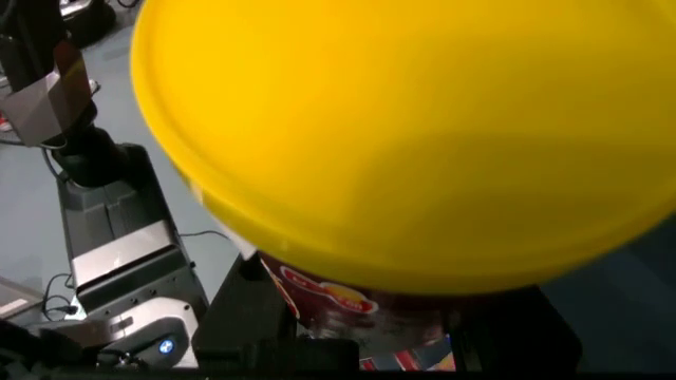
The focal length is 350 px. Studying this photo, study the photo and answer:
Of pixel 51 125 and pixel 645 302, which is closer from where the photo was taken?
pixel 645 302

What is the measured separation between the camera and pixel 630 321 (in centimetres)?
26.4

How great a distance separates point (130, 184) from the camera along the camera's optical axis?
24.09 inches

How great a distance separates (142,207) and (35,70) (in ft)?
0.784

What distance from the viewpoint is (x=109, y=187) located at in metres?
0.603

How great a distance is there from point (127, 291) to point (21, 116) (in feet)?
0.912

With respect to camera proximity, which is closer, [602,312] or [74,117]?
[602,312]

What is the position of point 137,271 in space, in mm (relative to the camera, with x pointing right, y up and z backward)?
(-298, -119, -525)

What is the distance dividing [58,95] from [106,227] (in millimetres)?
209

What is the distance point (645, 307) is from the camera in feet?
0.879

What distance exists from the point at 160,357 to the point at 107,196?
290mm

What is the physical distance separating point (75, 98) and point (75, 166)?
0.127 m

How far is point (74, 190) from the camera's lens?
596mm

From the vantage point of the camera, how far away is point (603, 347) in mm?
257

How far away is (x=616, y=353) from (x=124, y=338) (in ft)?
1.761

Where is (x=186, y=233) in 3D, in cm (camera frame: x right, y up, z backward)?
(-61.2, -16.7, -142.7)

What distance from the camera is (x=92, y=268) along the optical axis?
519 millimetres

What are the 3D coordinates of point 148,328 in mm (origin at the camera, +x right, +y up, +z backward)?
(-258, -187, -480)

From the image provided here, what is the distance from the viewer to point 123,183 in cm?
61.1

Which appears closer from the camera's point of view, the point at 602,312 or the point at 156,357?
the point at 602,312

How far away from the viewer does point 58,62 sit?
449 mm
